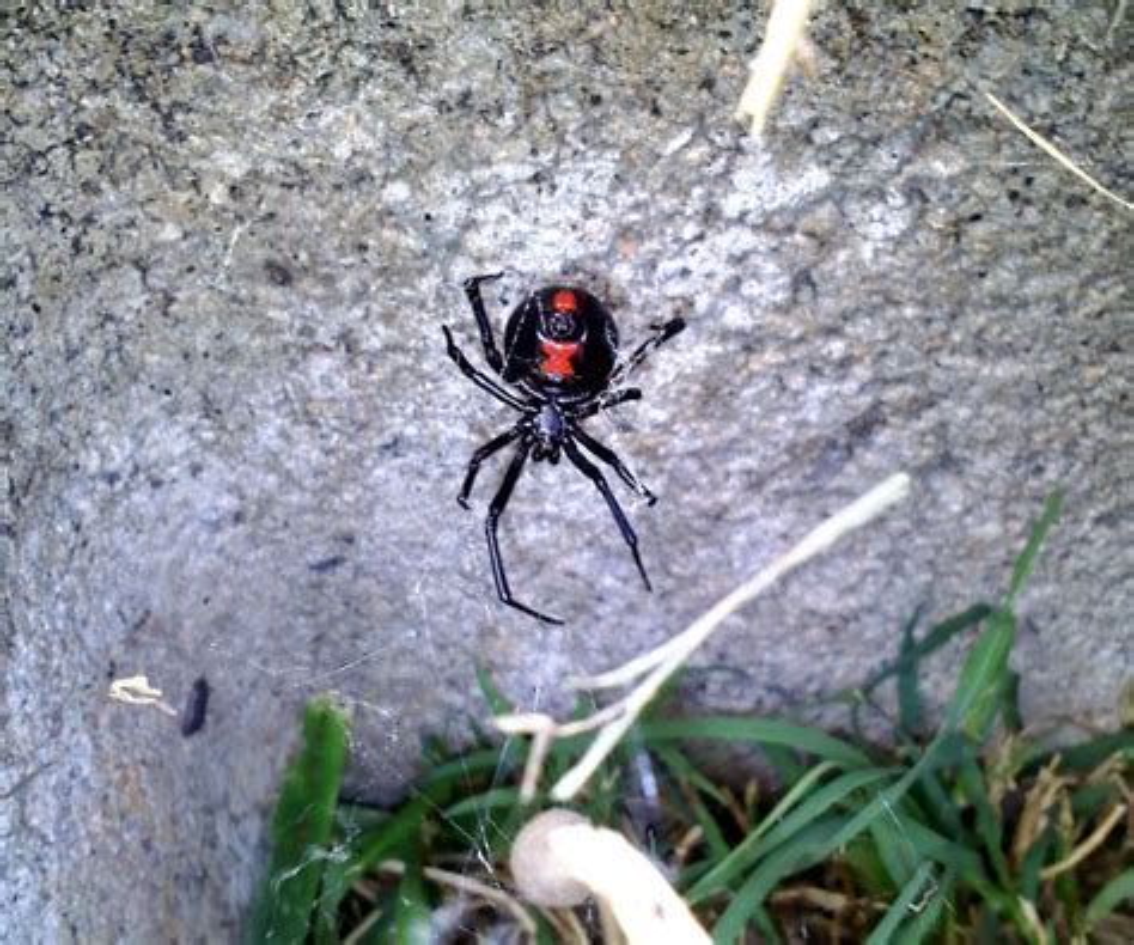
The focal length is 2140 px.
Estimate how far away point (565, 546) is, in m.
0.244
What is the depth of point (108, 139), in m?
0.201
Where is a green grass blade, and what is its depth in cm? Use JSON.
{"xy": [757, 735], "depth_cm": 24.0}
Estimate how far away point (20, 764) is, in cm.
20.3
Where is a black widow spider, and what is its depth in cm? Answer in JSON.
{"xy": [553, 398], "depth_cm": 22.8}
